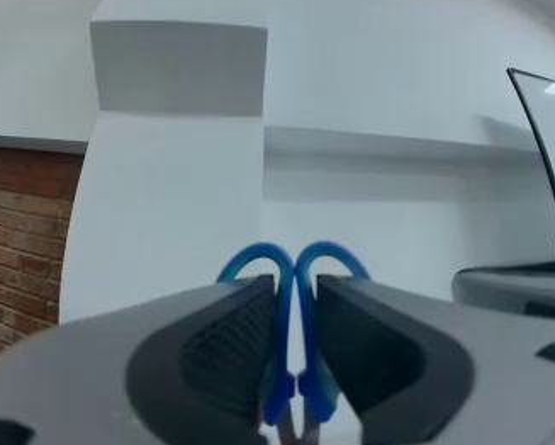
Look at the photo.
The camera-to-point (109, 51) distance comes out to 426 mm.
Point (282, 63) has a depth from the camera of 611 mm.
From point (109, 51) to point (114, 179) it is 281 mm.
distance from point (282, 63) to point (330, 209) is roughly 438 mm
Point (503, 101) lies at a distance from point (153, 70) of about 1222 mm.
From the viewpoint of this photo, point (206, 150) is 526 mm away.
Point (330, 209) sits 724 mm from the camera.
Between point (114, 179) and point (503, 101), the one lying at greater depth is point (503, 101).
